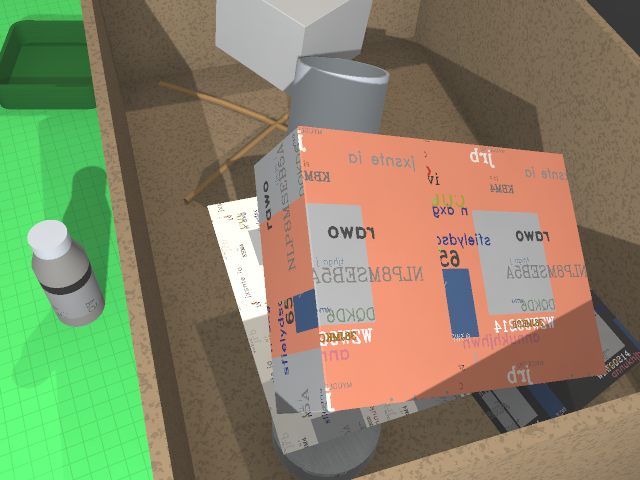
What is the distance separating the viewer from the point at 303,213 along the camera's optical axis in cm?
35.4

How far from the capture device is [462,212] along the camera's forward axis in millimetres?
405

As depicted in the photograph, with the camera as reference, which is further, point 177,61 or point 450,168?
point 177,61

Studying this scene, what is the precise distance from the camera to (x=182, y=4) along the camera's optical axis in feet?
2.391

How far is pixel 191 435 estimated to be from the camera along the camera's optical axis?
1.717 ft

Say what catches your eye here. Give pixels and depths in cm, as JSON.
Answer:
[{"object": "bottle", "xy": [65, 274], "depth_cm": 52.3}]

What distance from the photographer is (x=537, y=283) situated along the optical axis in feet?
1.380

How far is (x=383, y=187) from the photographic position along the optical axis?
0.380 meters

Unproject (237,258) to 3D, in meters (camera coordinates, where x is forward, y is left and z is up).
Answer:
(0.523, 0.066, -0.015)

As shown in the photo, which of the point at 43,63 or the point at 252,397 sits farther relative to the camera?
the point at 43,63

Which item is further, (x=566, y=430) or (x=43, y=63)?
(x=43, y=63)

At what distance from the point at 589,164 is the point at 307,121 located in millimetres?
250

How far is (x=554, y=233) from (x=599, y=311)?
119 millimetres

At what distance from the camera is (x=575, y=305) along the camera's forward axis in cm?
43.3

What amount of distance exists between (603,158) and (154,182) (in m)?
0.436

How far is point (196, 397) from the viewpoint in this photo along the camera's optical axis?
543 millimetres

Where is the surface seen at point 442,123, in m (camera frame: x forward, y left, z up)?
(0.763, -0.144, 0.137)

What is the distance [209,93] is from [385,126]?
0.213 metres
